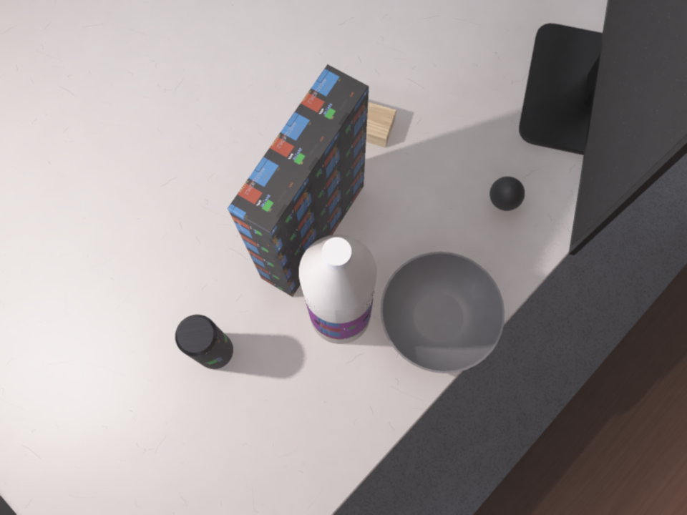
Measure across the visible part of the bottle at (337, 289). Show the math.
Physical size ≈ 8.0 cm
Edges: (302, 289), (374, 289)
Apparent size = 374 − 302 = 72 px
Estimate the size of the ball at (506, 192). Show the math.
Physical size ≈ 4.9 cm
Edges: (491, 185), (522, 201)
Apparent size = √((522 − 491)² + (201 − 185)²) = 35 px
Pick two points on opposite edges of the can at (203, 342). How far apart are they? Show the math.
Physical size ≈ 4.9 cm
Edges: (189, 357), (218, 328)
Apparent size = √((218 − 189)² + (357 − 328)²) = 41 px
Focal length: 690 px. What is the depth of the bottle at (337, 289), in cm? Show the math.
Distance = focal length × physical size ÷ apparent size = 690 × 8.0 ÷ 72 = 76.7 cm
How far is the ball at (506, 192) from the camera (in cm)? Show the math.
Distance = focal length × physical size ÷ apparent size = 690 × 4.9 ÷ 35 = 96.6 cm
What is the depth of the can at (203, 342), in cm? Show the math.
Distance = focal length × physical size ÷ apparent size = 690 × 4.9 ÷ 41 = 82.5 cm
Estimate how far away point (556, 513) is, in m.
1.11
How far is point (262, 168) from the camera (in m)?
0.74
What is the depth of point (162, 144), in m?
1.08
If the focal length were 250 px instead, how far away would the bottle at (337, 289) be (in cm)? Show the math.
Distance = focal length × physical size ÷ apparent size = 250 × 8.0 ÷ 72 = 27.8 cm
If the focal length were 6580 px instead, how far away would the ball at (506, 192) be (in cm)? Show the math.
Distance = focal length × physical size ÷ apparent size = 6580 × 4.9 ÷ 35 = 921.2 cm
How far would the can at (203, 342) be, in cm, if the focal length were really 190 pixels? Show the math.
Distance = focal length × physical size ÷ apparent size = 190 × 4.9 ÷ 41 = 22.7 cm
